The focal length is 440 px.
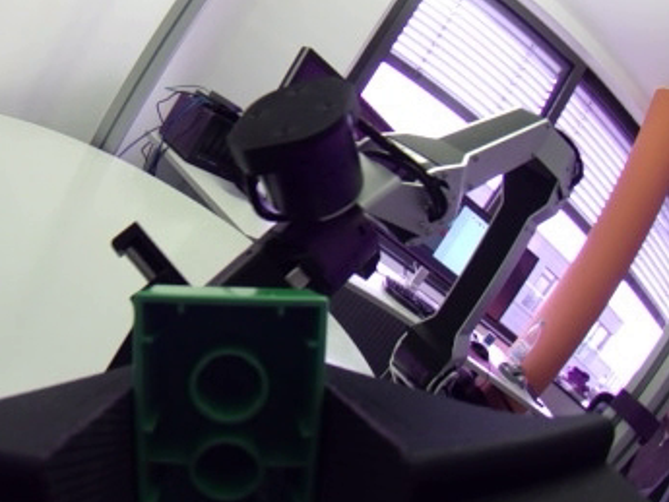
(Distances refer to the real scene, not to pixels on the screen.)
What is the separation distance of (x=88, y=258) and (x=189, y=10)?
2.300 ft

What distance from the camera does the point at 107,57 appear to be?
1.072 m

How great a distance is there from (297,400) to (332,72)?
1.456m

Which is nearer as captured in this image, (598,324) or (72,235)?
(72,235)

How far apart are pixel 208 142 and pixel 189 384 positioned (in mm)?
1427

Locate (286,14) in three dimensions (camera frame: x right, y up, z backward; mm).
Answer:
(-191, 1207, -2026)

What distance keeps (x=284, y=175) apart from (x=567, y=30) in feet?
8.595

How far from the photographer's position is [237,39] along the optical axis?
6.644ft

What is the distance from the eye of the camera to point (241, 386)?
0.272ft

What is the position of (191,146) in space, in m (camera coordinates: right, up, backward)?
(-0.461, 0.347, -1.365)

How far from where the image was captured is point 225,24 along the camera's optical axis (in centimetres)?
185.0

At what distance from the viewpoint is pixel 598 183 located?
2.550m

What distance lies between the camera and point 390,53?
2.287 metres

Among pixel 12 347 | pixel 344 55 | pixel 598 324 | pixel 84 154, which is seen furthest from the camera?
pixel 598 324

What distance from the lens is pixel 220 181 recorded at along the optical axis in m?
1.451

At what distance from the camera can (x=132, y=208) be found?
0.730 m

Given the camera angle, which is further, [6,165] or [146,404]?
[6,165]

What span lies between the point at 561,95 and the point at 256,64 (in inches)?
72.06

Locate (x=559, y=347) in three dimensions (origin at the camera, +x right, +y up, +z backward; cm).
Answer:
(117.3, -47.3, -200.7)

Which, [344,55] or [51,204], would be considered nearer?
[51,204]

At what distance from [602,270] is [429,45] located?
1517mm

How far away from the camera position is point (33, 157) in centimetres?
62.1

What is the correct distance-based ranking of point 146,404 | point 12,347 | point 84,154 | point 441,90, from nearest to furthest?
point 146,404
point 12,347
point 84,154
point 441,90
